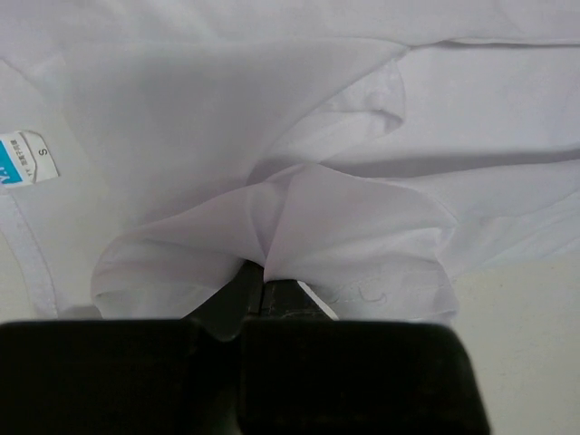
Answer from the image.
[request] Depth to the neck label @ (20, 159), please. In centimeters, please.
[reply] Roughly 17.0 centimeters from the viewpoint.
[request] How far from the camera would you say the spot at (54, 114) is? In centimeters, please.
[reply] 16.5 centimeters or so.
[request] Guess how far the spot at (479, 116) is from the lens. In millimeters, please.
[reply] Estimated at 201 millimeters.
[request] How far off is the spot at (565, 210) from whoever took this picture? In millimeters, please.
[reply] Maybe 229 millimeters.
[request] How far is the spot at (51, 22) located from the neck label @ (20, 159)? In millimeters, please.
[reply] I get 65 millimeters.
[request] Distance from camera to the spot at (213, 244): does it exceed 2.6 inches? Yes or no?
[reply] Yes
